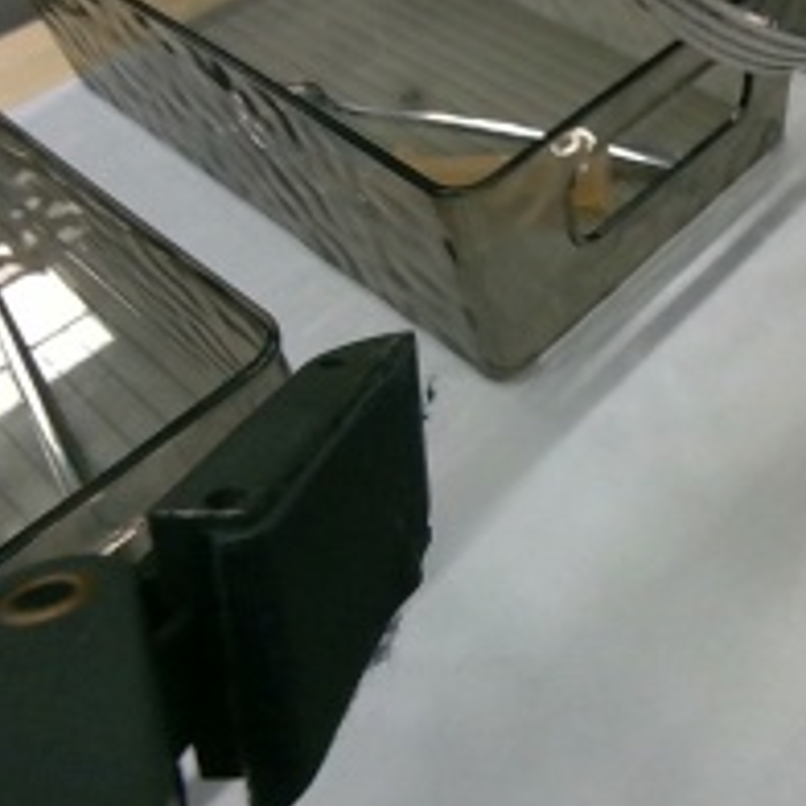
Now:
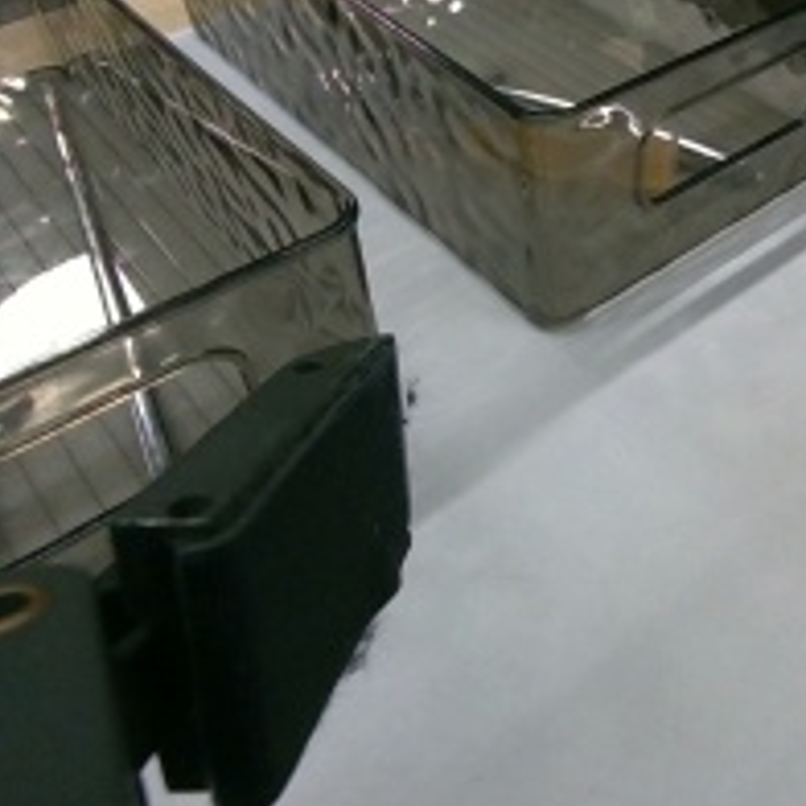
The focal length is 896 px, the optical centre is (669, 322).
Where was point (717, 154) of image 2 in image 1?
[659, 162]
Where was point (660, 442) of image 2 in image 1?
[630, 489]
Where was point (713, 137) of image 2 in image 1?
[652, 140]
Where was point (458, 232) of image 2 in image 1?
[394, 288]
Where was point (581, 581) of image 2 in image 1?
[570, 654]
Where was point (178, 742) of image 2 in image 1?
on the gripper
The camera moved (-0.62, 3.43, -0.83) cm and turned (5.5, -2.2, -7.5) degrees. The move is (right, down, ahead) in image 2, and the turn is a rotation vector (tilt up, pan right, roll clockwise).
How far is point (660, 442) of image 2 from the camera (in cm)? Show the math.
Match in image 1: (630, 489)
Lens distortion: small
With the camera's turn undone = (630, 489) rotated by (-5.5, 2.2, 7.5) degrees = (636, 575)
Shift in y = 575 − 442 = 133 px
Pixels from centre = 575 − 322 = 253 px
Depth = (focal length × move down − pixels from centre × move ahead) / shift = (896 × 3.43 − 253 × (-0.83)) / 133 = (3073.28 − (-209.99)) / 133 = 3283.27 / 133 = 24.7 cm
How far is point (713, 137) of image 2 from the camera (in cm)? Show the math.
Match in image 1: (652, 140)
Lens distortion: small
With the camera's turn undone = (652, 140) rotated by (-5.5, 2.2, 7.5) degrees = (704, 229)
Shift in y = 229 − 137 = 92 px
Pixels from centre = 229 − 322 = -93 px
Depth = (focal length × move down − pixels from centre × move ahead) / shift = (896 × 3.43 − (-93) × (-0.83)) / 92 = (3073.28 − 77.19) / 92 = 2996.09 / 92 = 32.6 cm
